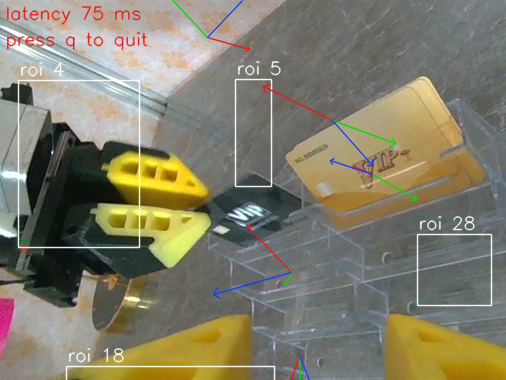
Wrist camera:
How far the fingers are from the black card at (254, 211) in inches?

7.1 inches.

